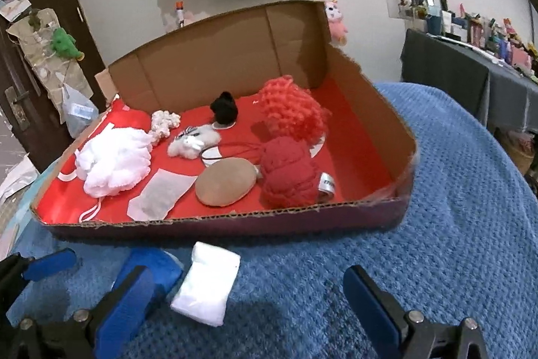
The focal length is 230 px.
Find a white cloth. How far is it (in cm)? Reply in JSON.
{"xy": [201, 297], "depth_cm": 12.2}
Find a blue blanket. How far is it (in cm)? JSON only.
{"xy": [291, 358], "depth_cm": 10.1}
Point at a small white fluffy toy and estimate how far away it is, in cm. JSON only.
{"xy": [114, 162], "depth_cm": 20.8}
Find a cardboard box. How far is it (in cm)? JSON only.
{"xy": [235, 51], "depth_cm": 27.9}
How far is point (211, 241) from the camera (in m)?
0.164
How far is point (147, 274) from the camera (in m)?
0.103
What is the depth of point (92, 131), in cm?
28.3
